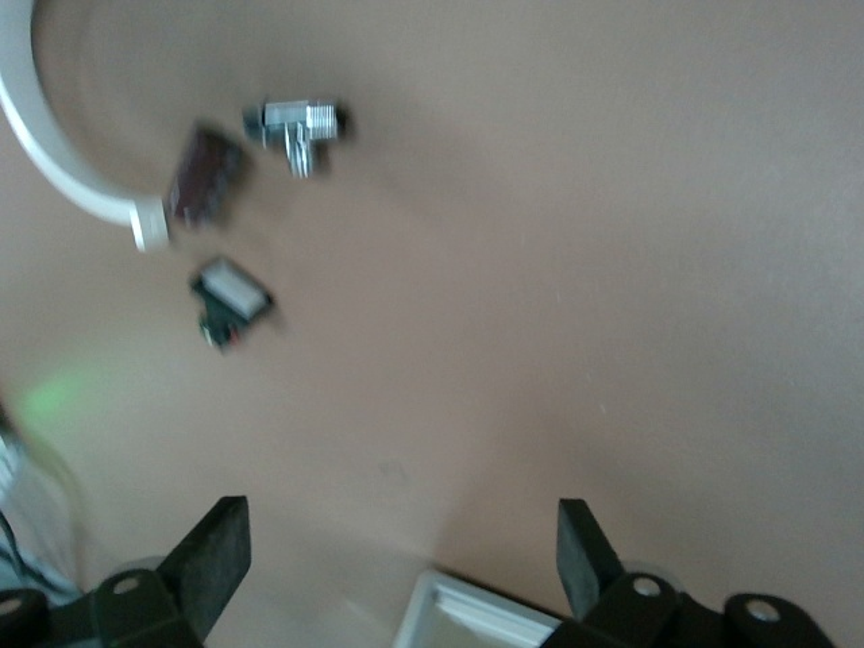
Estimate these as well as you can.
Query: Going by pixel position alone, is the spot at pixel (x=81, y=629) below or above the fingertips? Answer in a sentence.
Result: In the picture, the spot at pixel (x=81, y=629) is below the fingertips.
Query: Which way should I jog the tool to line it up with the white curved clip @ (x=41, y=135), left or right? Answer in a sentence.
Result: Horizontally, the white curved clip @ (x=41, y=135) is offset from the gripper to the left.
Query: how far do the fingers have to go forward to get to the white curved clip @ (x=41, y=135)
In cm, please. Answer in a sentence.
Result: The white curved clip @ (x=41, y=135) lies ahead of the gripper tips, along the gripper axis, by 20.3 centimetres.
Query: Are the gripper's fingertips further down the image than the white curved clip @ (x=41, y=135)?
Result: Yes.
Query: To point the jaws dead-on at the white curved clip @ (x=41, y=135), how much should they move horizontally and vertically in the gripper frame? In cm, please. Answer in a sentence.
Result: The sideways and vertical offset from the gripper's axis to the white curved clip @ (x=41, y=135) is 25.7 centimetres to the left and 17.7 centimetres up.
